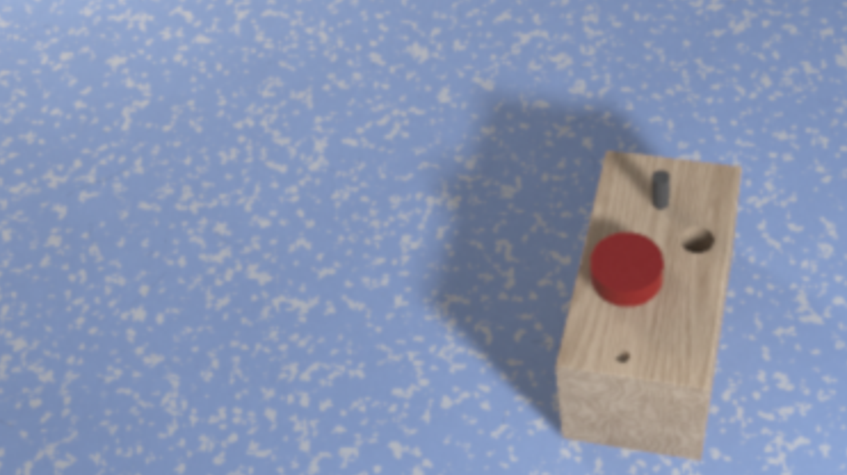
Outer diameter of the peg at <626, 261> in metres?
0.03 metres
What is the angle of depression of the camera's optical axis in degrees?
52°
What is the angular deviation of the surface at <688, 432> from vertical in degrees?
0°
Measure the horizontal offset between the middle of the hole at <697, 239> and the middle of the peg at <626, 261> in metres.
0.04 metres
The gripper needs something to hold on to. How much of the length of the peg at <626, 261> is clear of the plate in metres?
0.01 metres
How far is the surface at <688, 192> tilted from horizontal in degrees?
0°
